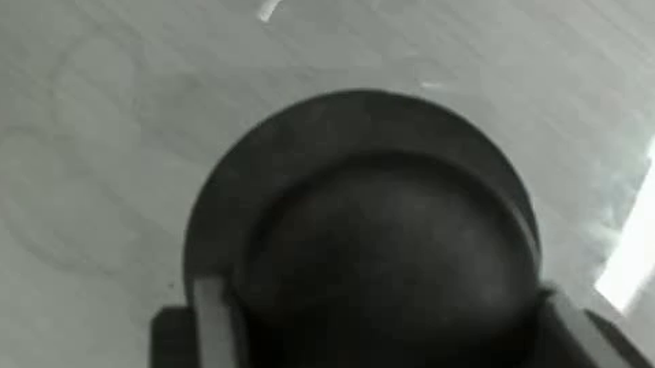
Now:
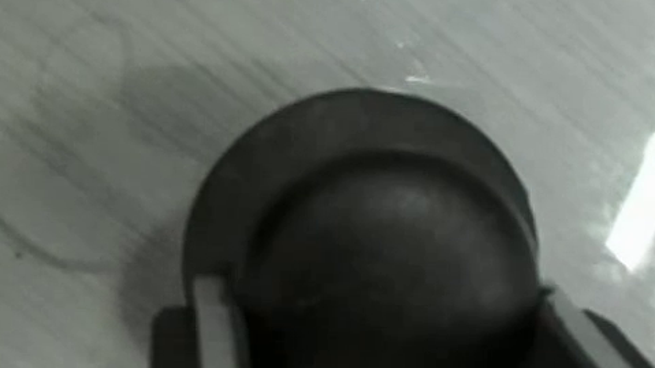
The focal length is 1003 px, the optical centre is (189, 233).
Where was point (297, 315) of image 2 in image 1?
moved
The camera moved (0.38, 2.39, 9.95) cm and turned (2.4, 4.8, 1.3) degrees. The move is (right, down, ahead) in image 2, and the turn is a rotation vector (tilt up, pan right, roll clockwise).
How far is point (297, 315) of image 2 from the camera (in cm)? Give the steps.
Match in image 1: it moved, so can't triangulate
Depth ≈ 15.1 cm
